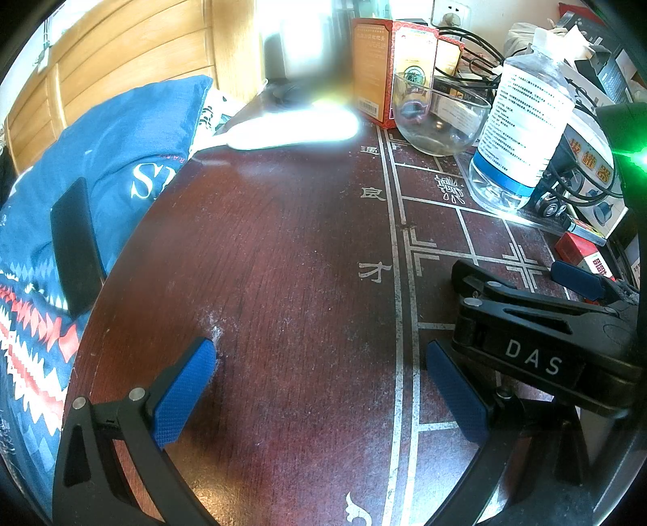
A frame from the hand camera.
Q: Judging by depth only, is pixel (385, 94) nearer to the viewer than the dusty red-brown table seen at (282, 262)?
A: No.
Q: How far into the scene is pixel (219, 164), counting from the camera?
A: 26.5 centimetres.
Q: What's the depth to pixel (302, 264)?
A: 19.2 centimetres.
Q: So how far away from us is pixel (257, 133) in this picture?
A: 26.2 centimetres.
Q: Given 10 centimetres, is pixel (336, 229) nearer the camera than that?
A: No.
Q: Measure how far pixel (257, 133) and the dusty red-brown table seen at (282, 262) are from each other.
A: 18.0 centimetres.
